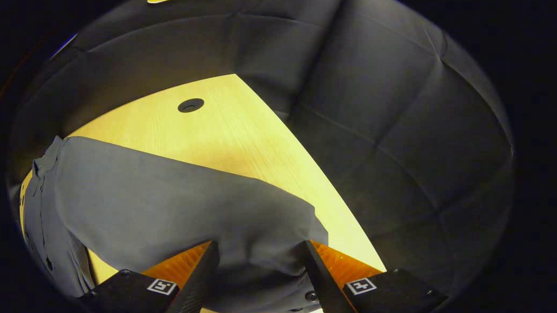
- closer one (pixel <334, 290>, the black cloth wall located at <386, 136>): pixel <334, 290>
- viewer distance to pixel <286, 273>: 11.9 cm
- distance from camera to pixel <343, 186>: 43.7 cm
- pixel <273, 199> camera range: 16.7 cm
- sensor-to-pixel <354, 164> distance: 41.1 cm
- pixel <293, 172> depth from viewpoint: 20.8 cm
